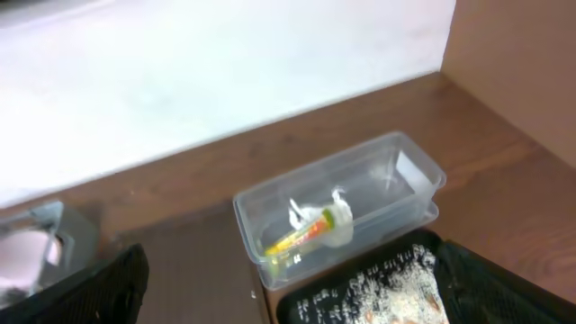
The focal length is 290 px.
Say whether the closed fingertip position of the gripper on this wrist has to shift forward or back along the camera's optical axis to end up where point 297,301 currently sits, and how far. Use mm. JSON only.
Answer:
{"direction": "forward", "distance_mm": 358}

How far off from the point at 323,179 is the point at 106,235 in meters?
0.47

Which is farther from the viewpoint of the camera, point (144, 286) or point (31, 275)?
point (31, 275)

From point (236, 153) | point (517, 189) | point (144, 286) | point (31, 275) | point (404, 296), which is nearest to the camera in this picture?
point (144, 286)

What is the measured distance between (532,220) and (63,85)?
0.89 metres

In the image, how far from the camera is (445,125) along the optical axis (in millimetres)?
656

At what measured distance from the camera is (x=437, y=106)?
2.316ft

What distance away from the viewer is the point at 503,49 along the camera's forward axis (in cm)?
60.2

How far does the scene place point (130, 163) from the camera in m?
0.74

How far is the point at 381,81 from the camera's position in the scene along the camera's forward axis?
2.549 feet

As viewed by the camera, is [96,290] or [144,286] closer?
[96,290]

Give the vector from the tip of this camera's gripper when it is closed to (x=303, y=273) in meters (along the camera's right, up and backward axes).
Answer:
(0.030, -0.149, -0.383)

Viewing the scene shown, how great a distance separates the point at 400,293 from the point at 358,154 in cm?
23.2

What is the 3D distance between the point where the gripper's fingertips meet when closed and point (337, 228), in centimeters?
35.8

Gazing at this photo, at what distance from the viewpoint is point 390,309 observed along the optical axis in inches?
16.57

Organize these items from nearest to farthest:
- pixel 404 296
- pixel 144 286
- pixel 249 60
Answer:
pixel 144 286, pixel 404 296, pixel 249 60

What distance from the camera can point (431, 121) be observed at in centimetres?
67.6

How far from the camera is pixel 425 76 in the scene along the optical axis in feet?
2.62

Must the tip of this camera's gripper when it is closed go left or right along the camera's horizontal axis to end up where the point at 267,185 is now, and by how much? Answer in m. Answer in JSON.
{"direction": "left", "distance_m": 0.030}

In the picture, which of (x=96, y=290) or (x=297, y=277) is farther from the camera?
(x=297, y=277)

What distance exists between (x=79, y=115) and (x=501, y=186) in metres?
0.86

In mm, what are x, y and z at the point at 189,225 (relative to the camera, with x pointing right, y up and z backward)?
(-194, -130, -588)

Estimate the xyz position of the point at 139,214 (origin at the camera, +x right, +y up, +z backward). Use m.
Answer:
(-0.319, -0.117, -0.634)

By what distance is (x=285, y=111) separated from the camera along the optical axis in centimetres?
76.2

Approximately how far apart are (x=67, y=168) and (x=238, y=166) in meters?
0.42

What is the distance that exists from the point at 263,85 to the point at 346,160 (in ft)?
0.97

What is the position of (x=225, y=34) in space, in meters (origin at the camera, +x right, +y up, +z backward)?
(-0.122, 0.257, -0.593)
